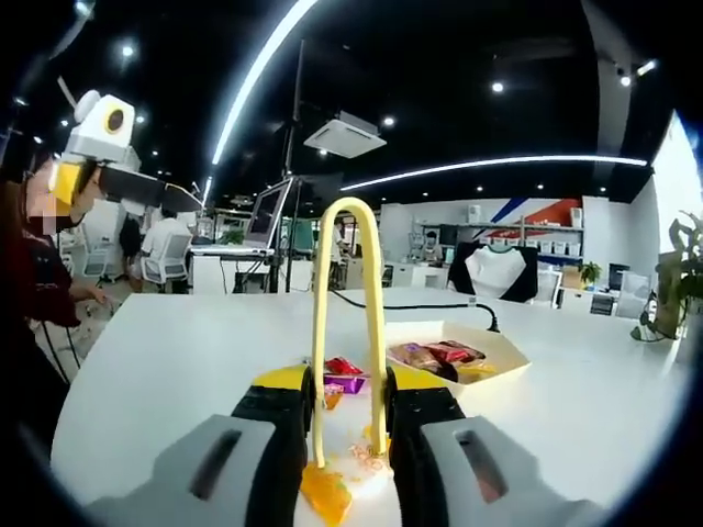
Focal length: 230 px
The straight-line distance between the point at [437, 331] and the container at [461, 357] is 13 cm.
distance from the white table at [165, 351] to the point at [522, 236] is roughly 496 cm
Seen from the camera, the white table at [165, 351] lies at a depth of 20 cm.
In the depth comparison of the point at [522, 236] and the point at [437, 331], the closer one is the point at [437, 331].
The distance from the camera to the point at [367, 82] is 215 cm.
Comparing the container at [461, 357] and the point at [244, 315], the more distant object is the point at [244, 315].
